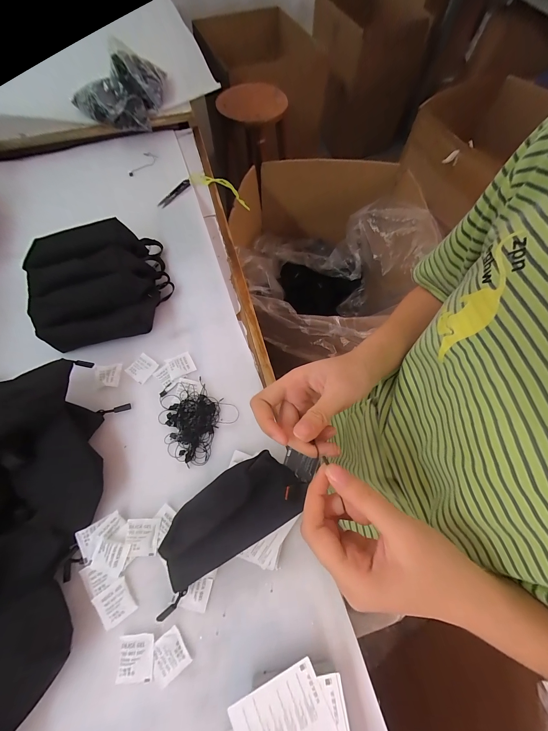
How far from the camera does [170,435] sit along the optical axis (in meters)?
0.390

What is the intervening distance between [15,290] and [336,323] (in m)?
0.681

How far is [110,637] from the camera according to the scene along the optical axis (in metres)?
0.306

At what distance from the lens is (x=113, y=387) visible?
16.58 inches

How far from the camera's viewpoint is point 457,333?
222 millimetres

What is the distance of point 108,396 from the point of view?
1.357ft

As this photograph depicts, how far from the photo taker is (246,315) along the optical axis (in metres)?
0.478

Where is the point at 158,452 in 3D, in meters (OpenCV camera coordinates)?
(-0.165, 0.124, 0.382)

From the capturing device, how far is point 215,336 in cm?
46.5

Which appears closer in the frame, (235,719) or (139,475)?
(235,719)

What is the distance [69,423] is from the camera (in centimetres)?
36.4

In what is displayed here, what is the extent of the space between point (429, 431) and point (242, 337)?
1.009 feet

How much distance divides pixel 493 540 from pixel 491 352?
0.136 meters

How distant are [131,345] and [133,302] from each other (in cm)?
7.2

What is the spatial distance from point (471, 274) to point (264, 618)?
419mm

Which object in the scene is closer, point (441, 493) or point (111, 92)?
point (441, 493)

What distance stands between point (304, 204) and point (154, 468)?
1.155 metres

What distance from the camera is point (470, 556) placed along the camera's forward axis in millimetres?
209

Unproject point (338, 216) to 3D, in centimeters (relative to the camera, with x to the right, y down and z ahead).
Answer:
(30.6, -71.3, 127.9)

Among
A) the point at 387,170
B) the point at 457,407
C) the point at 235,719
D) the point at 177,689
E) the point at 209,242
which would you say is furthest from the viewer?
the point at 387,170

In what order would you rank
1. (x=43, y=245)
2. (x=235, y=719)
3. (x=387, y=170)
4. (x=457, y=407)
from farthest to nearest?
(x=387, y=170)
(x=43, y=245)
(x=235, y=719)
(x=457, y=407)

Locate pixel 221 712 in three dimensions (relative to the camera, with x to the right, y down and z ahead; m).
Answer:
(-0.055, 0.365, 0.283)

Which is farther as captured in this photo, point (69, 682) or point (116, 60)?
point (116, 60)
